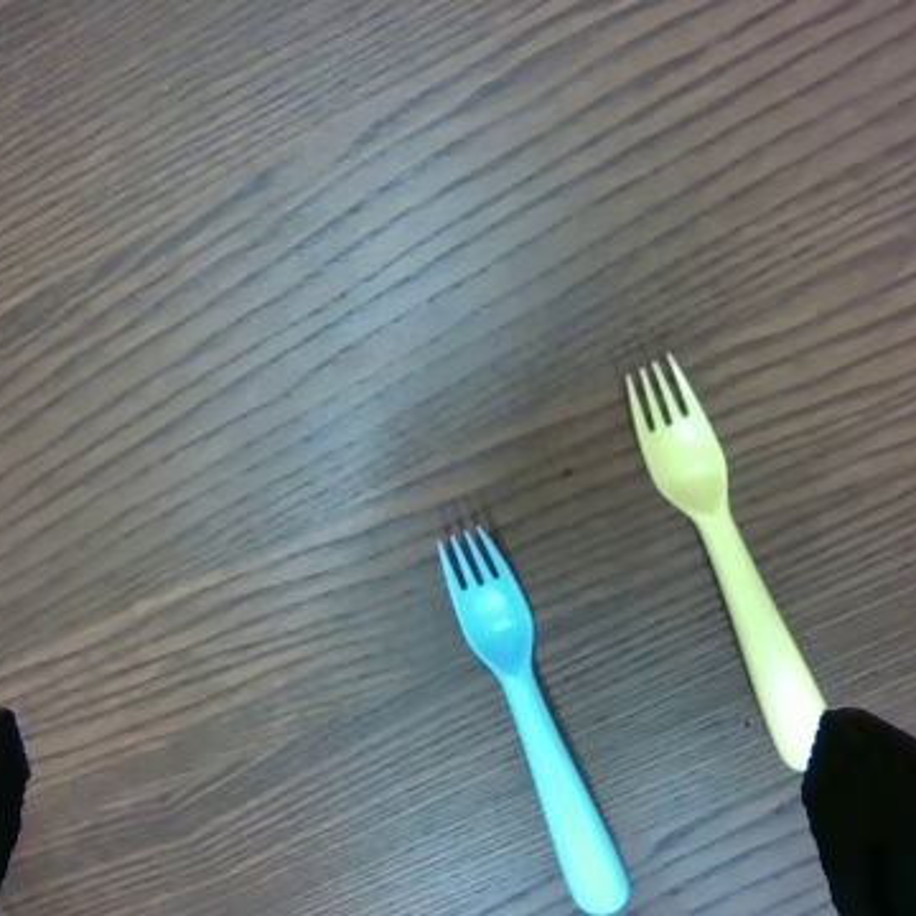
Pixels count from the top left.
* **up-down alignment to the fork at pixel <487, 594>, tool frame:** down by 96mm
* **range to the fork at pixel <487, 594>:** 295mm
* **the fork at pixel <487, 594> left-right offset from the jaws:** right by 29mm
